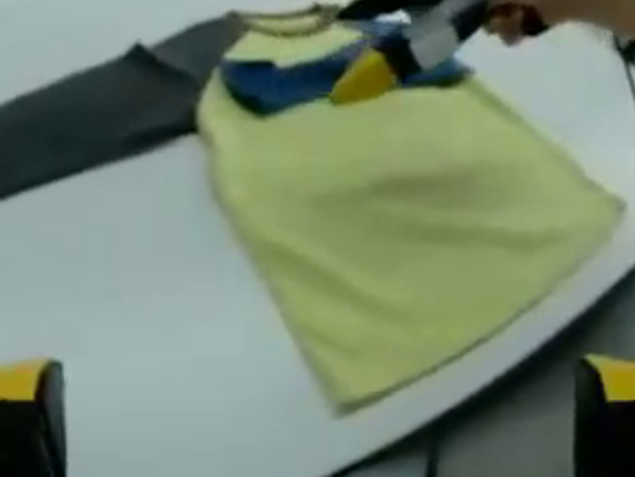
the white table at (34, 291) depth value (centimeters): 24.4
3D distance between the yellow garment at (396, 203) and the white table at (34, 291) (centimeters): 26.5
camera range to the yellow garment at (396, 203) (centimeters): 35.7
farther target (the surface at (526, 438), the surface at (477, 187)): surface at (477, 187)
